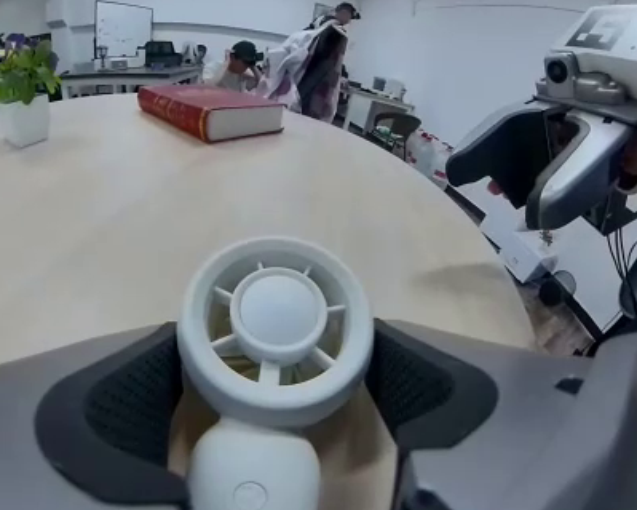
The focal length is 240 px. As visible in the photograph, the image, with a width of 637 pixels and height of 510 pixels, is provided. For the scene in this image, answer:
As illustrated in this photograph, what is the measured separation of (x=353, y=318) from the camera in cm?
10.4

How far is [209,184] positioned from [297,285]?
6.51 inches

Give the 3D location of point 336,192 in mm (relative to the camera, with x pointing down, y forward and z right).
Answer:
(-70, 268, 21)

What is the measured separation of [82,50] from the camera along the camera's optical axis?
2.088 m

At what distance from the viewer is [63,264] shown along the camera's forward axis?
0.103m

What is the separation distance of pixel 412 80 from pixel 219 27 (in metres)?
3.459

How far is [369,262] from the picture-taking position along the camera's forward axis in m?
0.192

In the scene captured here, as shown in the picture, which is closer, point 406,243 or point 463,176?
point 463,176

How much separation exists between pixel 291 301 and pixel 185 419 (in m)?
0.069

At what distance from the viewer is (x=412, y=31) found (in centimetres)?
250.0

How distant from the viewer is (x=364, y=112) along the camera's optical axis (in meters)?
3.727

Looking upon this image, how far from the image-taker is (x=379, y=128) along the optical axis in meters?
2.672

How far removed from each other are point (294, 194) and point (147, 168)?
6.49 inches

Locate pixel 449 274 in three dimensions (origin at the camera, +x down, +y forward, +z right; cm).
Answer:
(1.9, 20.7, 11.4)

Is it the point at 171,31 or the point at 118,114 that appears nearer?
the point at 118,114

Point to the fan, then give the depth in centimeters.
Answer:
(278, 330), 9.8 centimeters

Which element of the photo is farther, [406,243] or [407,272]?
[406,243]

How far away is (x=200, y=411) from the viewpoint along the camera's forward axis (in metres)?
0.091

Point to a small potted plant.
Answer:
[23,104]
